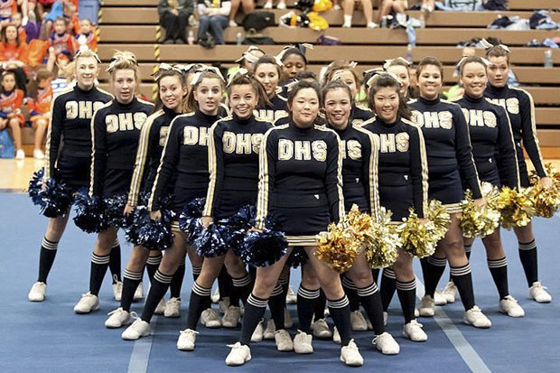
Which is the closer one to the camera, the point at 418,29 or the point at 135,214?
the point at 135,214

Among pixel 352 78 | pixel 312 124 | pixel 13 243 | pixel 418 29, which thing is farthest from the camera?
pixel 418 29

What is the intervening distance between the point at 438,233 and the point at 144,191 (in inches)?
70.0

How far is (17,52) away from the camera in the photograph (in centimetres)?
2175

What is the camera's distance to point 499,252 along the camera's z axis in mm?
9966

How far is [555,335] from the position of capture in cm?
911

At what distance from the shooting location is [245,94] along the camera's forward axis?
27.7 feet

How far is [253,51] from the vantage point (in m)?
10.6

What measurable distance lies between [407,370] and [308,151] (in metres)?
1.26

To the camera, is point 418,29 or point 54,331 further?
point 418,29

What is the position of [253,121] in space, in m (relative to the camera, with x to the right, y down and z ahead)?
(-0.15, -0.36, 8.58)

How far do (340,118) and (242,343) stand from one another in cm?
134

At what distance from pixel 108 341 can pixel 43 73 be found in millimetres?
12710

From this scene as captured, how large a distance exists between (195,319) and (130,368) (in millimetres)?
779

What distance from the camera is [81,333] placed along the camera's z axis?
30.1 feet

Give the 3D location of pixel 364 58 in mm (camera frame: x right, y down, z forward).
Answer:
(1222, -1856, 22340)

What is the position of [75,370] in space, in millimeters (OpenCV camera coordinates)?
(-1065, 959, 8035)

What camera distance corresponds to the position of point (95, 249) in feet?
32.7

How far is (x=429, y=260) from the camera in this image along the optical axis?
996cm

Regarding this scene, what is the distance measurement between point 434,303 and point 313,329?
137 cm

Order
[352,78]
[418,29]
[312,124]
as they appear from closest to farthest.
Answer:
[312,124] < [352,78] < [418,29]

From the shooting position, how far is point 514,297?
34.5 ft

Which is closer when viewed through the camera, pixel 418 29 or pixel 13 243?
pixel 13 243
